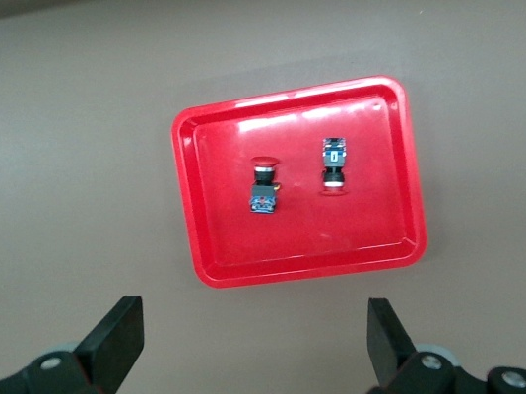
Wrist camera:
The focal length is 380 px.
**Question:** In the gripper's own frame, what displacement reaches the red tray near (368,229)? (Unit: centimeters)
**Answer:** 14 centimeters right, 7 centimeters down, 38 centimeters forward

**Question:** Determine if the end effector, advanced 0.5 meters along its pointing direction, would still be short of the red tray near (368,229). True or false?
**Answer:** false

